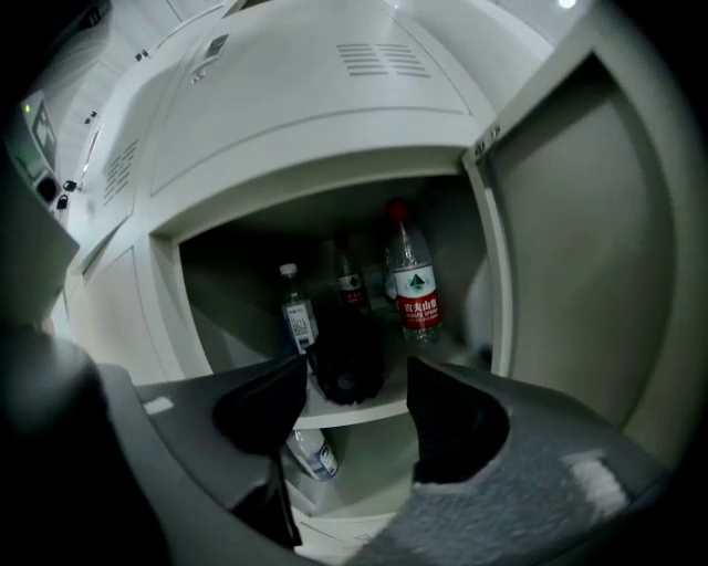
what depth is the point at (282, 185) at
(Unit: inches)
Around 3.5 in.
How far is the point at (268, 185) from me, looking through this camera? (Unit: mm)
I'd say 86 mm.
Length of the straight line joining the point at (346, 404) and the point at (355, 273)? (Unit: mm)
Just about 303 mm.
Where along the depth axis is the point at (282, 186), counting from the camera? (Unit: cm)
About 9.0 cm.
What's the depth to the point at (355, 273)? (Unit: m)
Close to 0.423 m.
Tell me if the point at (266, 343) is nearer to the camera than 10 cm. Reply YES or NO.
NO
